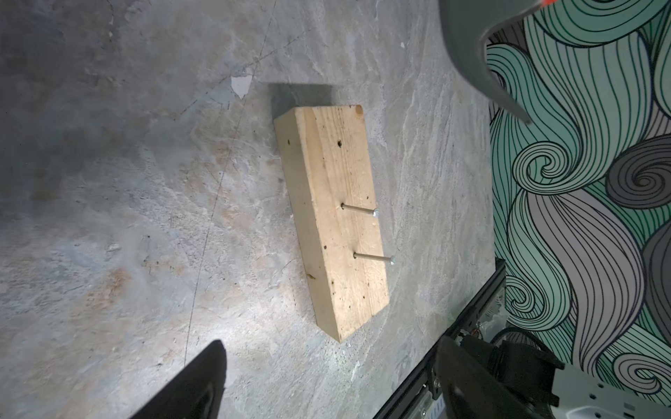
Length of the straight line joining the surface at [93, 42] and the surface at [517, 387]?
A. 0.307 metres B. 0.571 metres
B
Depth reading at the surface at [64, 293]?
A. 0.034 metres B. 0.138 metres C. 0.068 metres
B
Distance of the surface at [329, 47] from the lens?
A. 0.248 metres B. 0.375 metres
A
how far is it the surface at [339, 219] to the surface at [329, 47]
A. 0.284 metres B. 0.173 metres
B
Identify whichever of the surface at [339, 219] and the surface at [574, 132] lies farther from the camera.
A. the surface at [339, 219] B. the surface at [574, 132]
B
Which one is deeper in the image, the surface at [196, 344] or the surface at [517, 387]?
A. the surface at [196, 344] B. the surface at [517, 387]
B
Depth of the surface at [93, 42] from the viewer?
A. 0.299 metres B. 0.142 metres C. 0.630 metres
B
